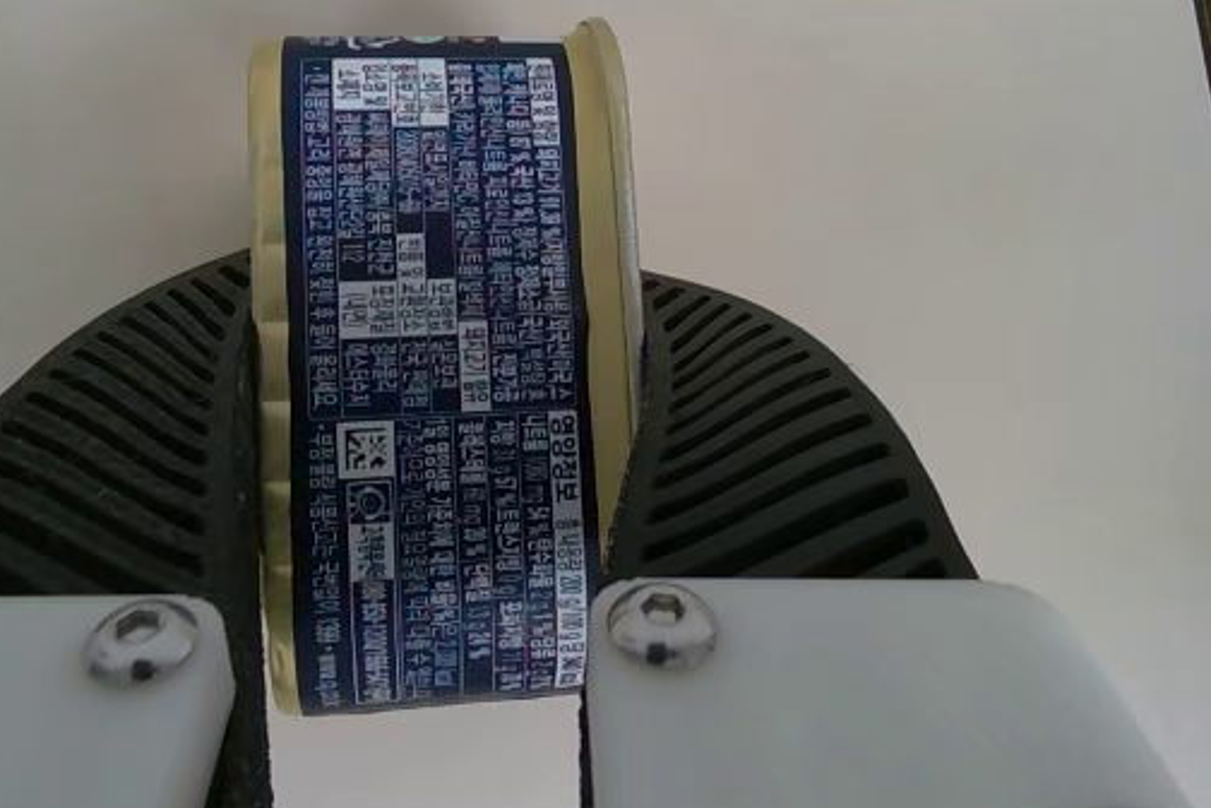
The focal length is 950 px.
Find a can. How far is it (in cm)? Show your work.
Position in the image: (440, 482)
Edge pixels: (437, 42), (459, 700)
Span in pixels = √((459 - 437)² + (700 - 42)²) = 658 px
True span ≈ 7.8 cm
Depth = focal length · true span / span in pixels = 950 · 7.8 / 658 = 11.3 cm
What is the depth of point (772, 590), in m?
0.07
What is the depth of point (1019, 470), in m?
0.21
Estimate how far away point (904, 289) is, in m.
0.20
